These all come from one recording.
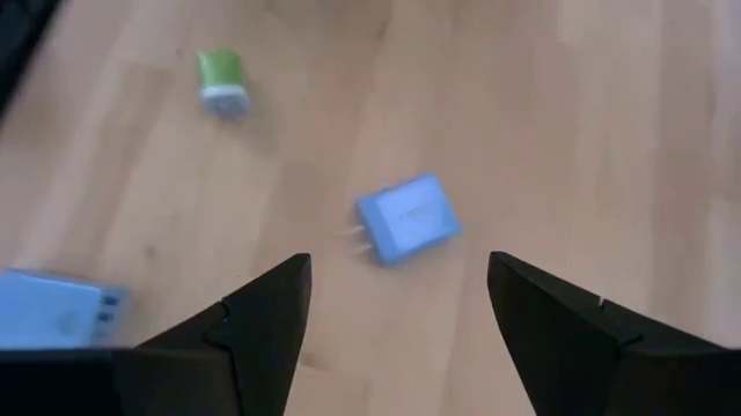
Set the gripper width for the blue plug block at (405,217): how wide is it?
Probably around 0.058 m.
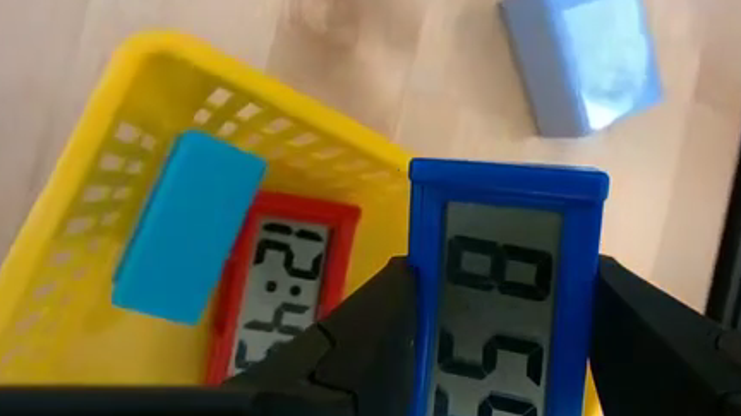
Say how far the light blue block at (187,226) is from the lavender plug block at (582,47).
Around 0.148 m.
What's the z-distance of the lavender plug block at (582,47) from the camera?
About 0.201 m.
